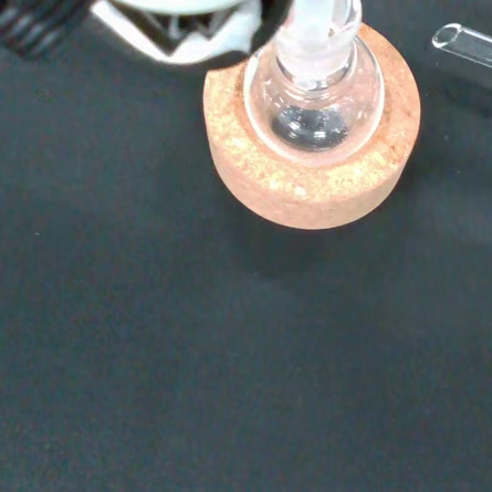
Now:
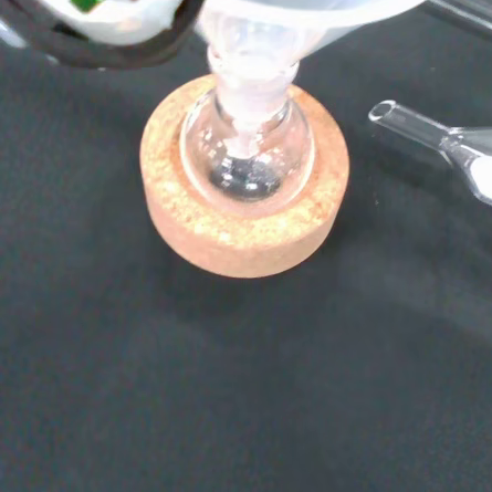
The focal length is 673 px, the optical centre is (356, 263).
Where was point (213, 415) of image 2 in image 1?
[304, 370]
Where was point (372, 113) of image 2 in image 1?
[435, 39]
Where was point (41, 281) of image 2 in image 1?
[119, 249]
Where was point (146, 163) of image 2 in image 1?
[211, 119]
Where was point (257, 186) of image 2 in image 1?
[325, 133]
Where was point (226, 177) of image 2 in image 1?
[293, 128]
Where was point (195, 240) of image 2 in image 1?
[269, 196]
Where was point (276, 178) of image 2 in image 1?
[346, 124]
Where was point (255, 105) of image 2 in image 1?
[324, 49]
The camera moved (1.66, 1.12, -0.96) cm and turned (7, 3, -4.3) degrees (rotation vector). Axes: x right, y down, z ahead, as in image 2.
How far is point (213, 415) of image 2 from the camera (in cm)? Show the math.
Match in image 1: (304, 370)
Lens distortion: small
Without the rotation = (304, 370) rotated by (-7, -3, 4.3) degrees = (255, 451)
Disparity in x = 255 − 213 = 42 px
Pixels from centre = 255 − 356 = -101 px
Depth = (focal length × move right − pixels from centre × move ahead) ÷ disparity = (673 × 1.66 − (-101) × (-0.96)) ÷ 42 = (1117.18 − 96.96) ÷ 42 = 1020.22 ÷ 42 = 24.3 cm
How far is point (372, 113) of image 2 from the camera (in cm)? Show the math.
Match in image 1: (435, 39)
Lens distortion: small
Without the rotation = (435, 39) rotated by (-7, -3, 4.3) degrees = (410, 133)
Disparity in x = 410 − 372 = 38 px
Pixels from centre = 410 − 356 = 54 px
Depth = (focal length × move right − pixels from centre × move ahead) ÷ disparity = (673 × 1.66 − 54 × (-0.96)) ÷ 38 = (1117.18 − (-51.84)) ÷ 38 = 1169.02 ÷ 38 = 30.8 cm
